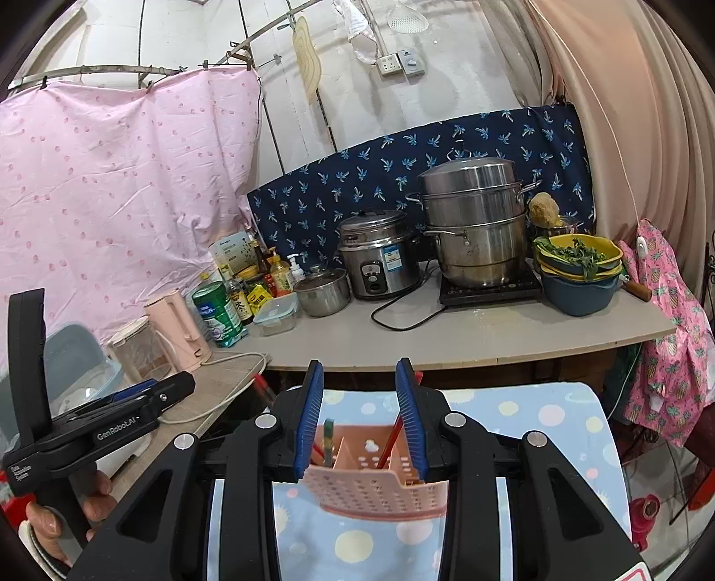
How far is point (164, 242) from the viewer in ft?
2.558

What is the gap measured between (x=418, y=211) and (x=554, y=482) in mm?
1018

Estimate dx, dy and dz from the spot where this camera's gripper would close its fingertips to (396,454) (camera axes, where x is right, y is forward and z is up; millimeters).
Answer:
(43, 161, -146)

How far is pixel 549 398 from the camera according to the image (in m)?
0.378

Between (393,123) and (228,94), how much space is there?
756 millimetres

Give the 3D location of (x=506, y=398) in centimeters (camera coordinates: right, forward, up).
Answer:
(26.3, 42.2, -17.5)

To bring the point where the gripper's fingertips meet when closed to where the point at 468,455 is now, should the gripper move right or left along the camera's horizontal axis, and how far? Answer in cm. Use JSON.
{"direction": "right", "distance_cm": 2.8}

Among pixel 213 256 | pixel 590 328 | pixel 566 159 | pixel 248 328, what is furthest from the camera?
pixel 213 256

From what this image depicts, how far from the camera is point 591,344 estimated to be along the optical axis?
407 mm

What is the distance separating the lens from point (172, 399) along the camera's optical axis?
0.508 ft

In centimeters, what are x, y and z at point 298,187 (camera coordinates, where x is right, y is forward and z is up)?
(-25.8, 108.5, 47.4)

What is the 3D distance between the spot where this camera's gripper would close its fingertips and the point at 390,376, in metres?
0.499

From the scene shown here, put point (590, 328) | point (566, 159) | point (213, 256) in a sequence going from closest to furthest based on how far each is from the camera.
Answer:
point (590, 328)
point (566, 159)
point (213, 256)

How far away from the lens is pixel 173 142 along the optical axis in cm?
77.7

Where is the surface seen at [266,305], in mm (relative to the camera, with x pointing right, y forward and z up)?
(-330, 950, -19)

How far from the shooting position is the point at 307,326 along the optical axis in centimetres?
86.1

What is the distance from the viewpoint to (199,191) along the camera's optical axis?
0.919 m

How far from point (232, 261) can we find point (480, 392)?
3.447ft

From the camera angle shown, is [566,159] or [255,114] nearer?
[566,159]

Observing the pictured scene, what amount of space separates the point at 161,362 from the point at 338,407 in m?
0.568

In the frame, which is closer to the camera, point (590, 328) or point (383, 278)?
point (590, 328)

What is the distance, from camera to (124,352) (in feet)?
1.718

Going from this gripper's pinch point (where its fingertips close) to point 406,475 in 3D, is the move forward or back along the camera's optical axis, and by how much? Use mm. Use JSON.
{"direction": "forward", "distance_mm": 186}

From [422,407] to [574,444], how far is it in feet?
1.326

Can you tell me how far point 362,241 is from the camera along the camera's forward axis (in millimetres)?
815

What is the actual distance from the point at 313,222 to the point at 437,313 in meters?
0.709

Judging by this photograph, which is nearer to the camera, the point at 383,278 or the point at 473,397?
the point at 473,397
